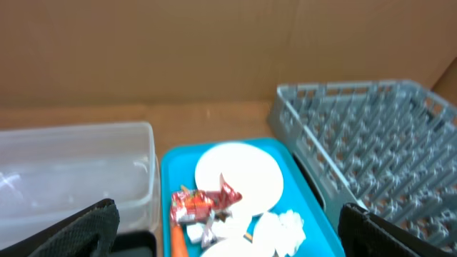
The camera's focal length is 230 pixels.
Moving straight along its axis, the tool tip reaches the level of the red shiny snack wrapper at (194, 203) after 25.4cm.
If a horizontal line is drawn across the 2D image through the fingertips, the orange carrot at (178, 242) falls below it.
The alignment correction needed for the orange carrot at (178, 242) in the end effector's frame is 8.1cm left and 25.7cm down.
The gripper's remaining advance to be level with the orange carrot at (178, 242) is 18.4cm.
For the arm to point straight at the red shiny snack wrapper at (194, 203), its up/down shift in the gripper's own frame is 23.9cm down.
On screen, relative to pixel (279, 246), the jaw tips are higher.
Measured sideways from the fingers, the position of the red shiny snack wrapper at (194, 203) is 6.4cm left.
